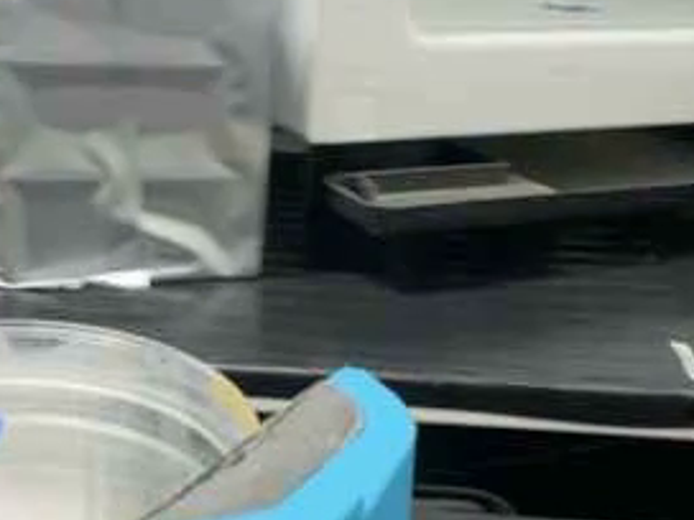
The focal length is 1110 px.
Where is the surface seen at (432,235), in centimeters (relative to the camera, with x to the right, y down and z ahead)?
(3.2, -0.9, 42.1)

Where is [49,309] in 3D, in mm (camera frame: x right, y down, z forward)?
(-93, 16, 346)

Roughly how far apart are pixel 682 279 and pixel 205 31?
180mm

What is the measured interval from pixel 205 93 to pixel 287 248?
75 mm

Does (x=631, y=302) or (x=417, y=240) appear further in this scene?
(x=417, y=240)

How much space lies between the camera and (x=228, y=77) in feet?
1.159

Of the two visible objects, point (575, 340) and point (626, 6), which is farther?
point (626, 6)

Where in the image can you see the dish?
(62, 500)

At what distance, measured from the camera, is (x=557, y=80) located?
41.8 centimetres

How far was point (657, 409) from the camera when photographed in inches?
11.71

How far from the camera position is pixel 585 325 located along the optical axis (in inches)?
13.52

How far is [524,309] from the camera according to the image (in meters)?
0.354

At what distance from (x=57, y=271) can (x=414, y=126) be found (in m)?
0.134

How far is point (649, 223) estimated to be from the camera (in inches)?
17.57

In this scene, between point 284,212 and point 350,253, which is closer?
point 350,253

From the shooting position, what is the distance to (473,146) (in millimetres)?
425

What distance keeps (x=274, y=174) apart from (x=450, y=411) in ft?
0.575

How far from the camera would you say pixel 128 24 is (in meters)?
0.343
